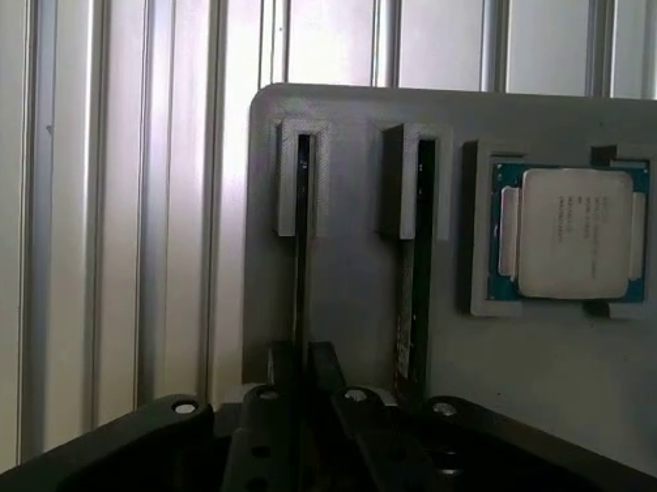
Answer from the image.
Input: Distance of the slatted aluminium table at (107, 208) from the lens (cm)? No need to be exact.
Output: It's 18 centimetres away.
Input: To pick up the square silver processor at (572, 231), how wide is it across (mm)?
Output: My estimate is 39 millimetres.
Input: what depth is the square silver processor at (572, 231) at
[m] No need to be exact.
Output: Looks like 0.16 metres.
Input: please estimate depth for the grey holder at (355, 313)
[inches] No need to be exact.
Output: Approximately 7 inches.
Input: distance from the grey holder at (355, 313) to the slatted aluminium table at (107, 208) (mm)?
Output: ~93 millimetres
